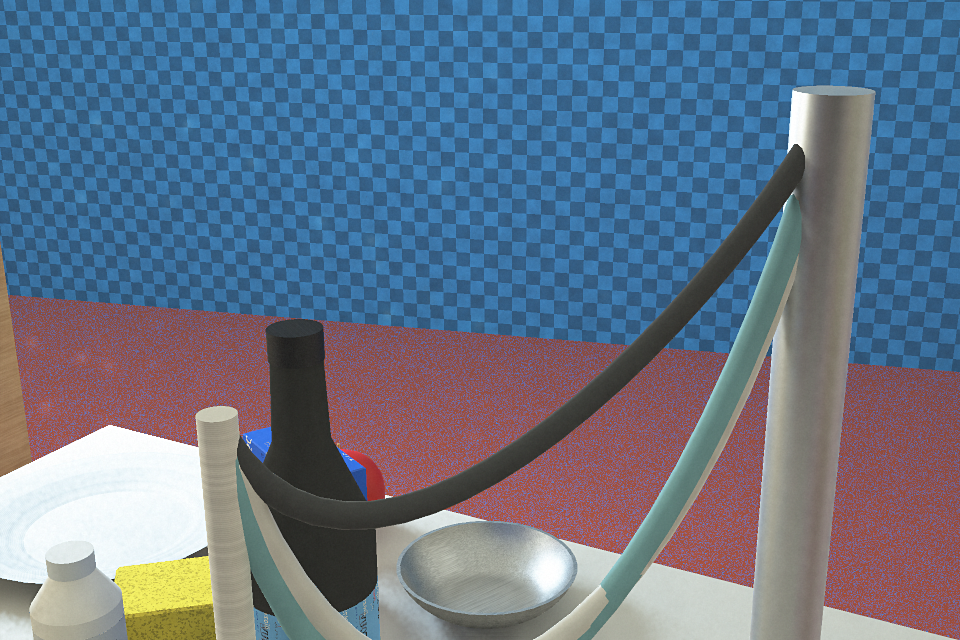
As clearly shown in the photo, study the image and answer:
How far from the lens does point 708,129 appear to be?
3711 millimetres

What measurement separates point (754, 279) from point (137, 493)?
3036 mm

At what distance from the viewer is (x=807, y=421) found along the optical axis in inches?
16.03

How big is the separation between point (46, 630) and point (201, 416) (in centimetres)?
47.2

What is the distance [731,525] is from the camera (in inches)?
109.20

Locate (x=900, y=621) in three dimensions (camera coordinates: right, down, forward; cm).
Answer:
(87.7, 62.9, 237.9)

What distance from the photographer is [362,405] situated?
3.51m

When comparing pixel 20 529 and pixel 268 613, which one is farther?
pixel 20 529

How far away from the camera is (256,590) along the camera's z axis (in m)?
0.61

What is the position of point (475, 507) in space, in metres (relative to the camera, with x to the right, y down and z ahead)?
(-0.011, 0.472, 2.871)

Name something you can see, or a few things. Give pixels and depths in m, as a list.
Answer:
- plate (103, 512): 1.033 m

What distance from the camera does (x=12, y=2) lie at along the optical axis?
4.23 meters

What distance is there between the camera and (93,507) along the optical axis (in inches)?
41.03

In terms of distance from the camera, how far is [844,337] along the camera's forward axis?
1.312ft

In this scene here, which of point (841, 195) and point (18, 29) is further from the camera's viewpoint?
point (18, 29)

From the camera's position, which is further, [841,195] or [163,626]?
[163,626]

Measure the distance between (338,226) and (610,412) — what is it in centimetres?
131.6

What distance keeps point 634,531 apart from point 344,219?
1.86m
